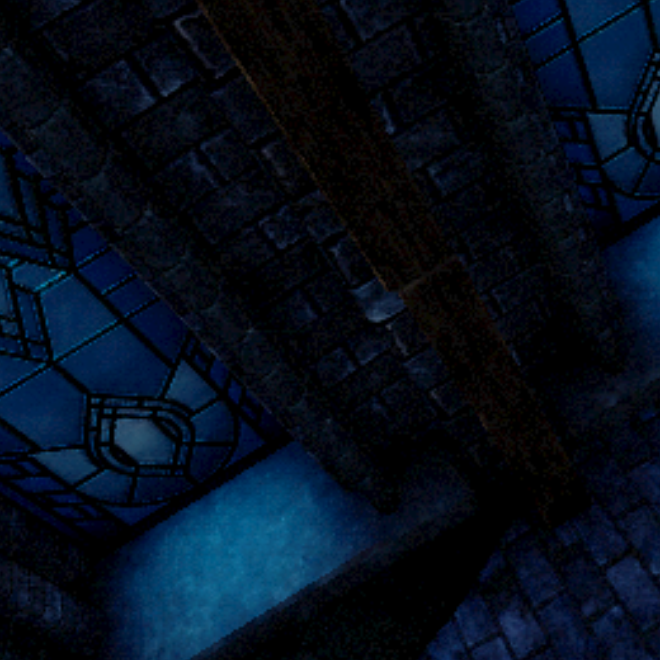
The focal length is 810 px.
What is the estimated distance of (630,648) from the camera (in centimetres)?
348

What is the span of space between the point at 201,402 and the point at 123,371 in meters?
0.41

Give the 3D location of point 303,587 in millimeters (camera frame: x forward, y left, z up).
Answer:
(3850, 97, -1196)

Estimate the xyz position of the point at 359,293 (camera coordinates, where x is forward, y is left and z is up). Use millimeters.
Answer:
(3296, -137, 149)

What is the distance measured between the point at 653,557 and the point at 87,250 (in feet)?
9.38

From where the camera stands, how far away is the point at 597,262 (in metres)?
3.53

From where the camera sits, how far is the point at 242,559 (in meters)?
4.09

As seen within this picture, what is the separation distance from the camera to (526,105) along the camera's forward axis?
2974 mm

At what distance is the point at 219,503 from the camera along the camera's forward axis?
434 centimetres

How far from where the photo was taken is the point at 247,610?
3.92 m

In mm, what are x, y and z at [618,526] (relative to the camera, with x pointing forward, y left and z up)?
(3864, -1438, -976)

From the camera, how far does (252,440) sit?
4275mm

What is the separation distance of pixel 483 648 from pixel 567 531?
699mm

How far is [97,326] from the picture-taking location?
3.65 m

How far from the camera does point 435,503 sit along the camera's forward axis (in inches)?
148
